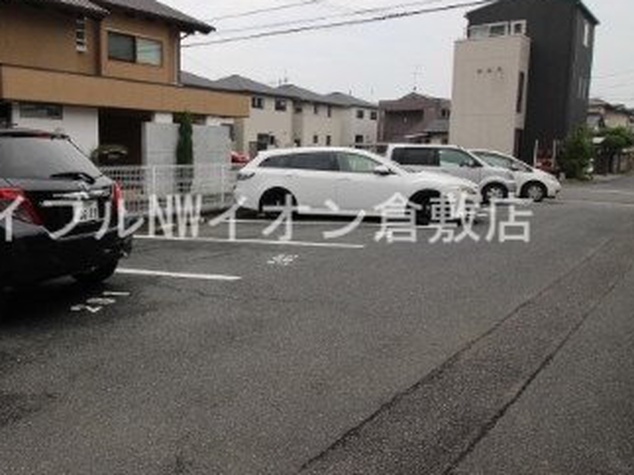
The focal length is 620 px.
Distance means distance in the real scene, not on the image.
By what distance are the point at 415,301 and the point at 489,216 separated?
24.9 feet

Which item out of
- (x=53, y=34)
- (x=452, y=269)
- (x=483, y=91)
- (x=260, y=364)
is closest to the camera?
(x=260, y=364)

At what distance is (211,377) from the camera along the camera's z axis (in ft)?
13.1

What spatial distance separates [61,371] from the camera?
396cm

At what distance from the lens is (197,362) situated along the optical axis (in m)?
4.26

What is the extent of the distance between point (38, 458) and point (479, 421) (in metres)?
2.33

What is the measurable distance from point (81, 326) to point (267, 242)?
180 inches

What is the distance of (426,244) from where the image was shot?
31.0 feet

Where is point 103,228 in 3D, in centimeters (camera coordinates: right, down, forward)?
(-191, -8, 530)

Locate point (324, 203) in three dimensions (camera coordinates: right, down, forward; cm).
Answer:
(10, -66, 1186)

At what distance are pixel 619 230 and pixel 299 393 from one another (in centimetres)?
977

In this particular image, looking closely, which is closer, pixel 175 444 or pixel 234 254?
pixel 175 444

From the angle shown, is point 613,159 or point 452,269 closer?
point 452,269

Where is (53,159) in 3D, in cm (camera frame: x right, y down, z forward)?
(-229, -67, 511)

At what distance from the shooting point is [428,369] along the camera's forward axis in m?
4.30

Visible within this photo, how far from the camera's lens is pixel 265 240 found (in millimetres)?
9458

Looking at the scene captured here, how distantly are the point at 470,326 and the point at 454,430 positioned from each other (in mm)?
1985

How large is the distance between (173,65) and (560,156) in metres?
20.4

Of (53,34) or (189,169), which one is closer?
(189,169)

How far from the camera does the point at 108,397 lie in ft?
11.9

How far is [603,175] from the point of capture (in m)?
38.8

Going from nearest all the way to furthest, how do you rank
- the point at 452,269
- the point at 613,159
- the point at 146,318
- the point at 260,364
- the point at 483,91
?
the point at 260,364
the point at 146,318
the point at 452,269
the point at 483,91
the point at 613,159

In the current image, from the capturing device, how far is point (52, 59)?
1729 cm
